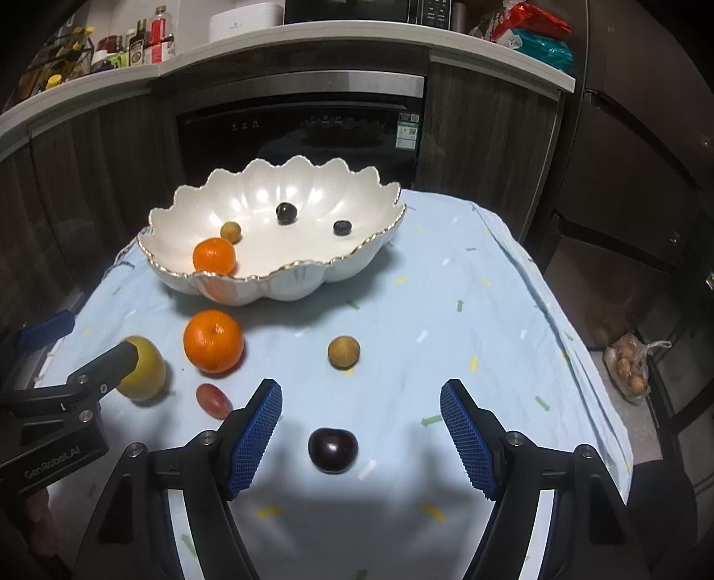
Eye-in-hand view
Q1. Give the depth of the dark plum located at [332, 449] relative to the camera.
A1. 131 mm.

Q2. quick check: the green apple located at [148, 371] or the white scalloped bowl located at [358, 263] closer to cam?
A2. The green apple.

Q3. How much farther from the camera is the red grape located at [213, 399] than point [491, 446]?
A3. 80 mm.

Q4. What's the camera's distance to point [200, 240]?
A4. 285 mm.

